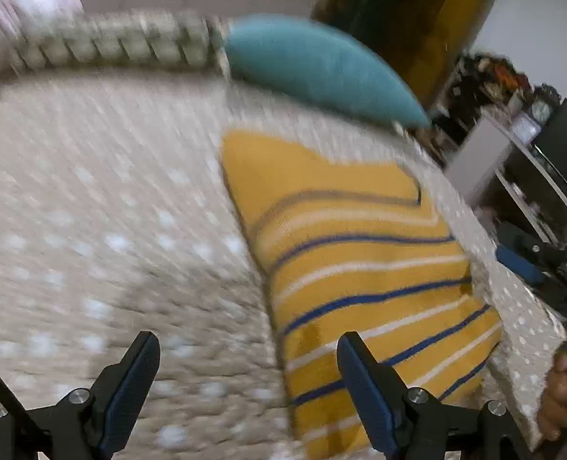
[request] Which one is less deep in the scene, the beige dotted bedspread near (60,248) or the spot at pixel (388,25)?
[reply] The beige dotted bedspread near (60,248).
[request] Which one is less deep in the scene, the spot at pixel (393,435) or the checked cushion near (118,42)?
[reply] The spot at pixel (393,435).
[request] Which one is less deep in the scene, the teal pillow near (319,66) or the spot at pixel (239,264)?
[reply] The spot at pixel (239,264).
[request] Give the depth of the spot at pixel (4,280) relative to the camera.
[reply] 14.4cm.
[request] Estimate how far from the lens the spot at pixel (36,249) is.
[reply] 17.3cm.
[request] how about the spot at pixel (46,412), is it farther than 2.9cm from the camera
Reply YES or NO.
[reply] YES.
